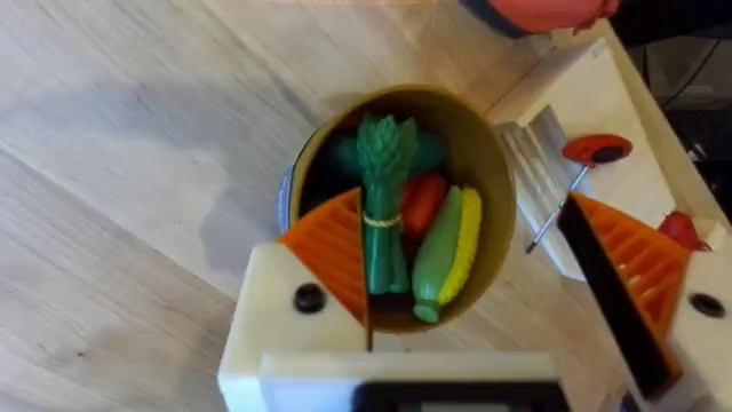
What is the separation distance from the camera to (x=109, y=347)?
0.264 m

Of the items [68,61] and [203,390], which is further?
[203,390]

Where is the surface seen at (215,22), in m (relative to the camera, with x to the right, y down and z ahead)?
(-0.102, -0.130, 0.288)

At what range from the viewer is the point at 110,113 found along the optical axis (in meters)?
0.264

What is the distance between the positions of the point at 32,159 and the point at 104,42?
0.084 metres

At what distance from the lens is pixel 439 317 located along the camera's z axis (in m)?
0.261

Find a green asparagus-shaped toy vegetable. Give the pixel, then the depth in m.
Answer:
(383, 195), 0.249 m

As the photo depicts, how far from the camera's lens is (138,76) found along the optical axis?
0.885ft

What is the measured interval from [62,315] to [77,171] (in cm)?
8.9

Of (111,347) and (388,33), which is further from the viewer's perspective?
(388,33)

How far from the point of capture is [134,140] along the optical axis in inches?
10.59

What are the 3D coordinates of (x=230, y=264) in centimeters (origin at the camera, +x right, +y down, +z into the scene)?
(-9.3, 3.8, 29.2)

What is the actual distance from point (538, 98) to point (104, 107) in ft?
1.040

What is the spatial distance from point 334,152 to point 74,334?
0.642 feet

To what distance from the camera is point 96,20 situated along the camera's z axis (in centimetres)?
26.0

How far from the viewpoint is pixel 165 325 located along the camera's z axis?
0.906 ft

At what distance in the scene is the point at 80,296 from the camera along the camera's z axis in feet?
0.846

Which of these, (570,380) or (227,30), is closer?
(227,30)
